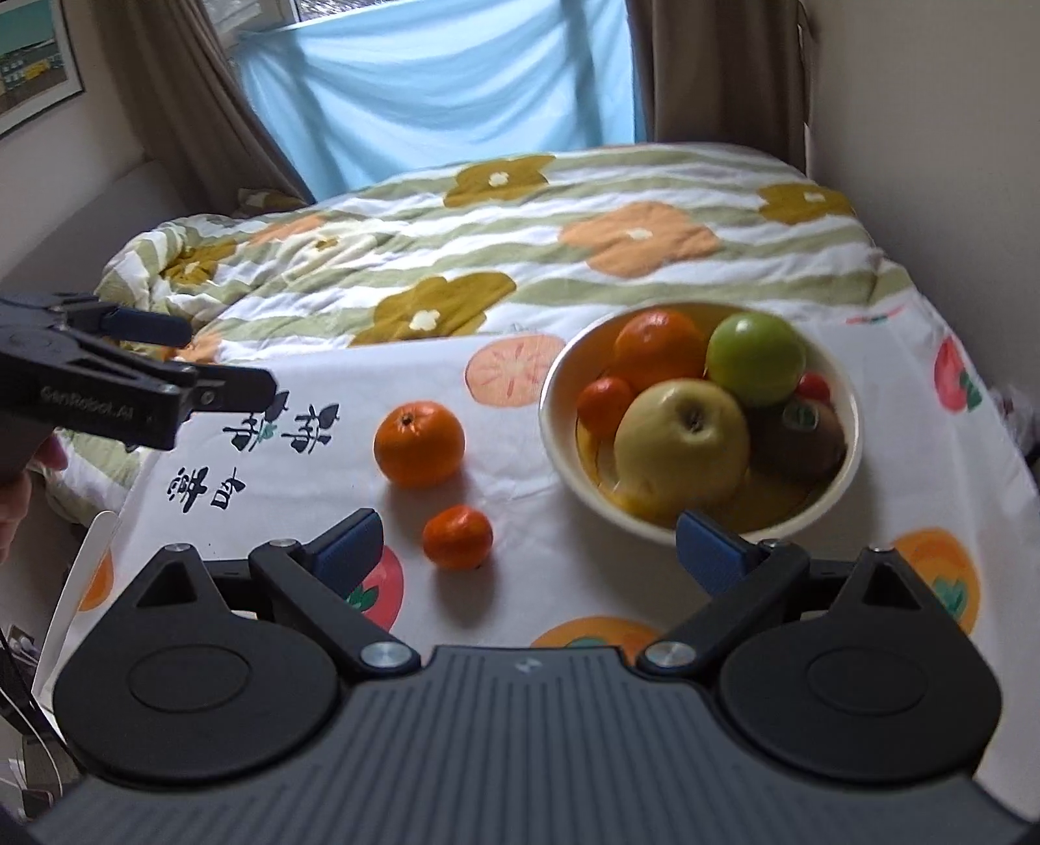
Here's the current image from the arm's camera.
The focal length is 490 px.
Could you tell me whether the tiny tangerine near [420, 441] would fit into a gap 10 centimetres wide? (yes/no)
yes
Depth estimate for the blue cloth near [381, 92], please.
About 132.8 centimetres.
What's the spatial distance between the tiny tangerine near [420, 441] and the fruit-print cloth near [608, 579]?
Roughly 13.3 centimetres.
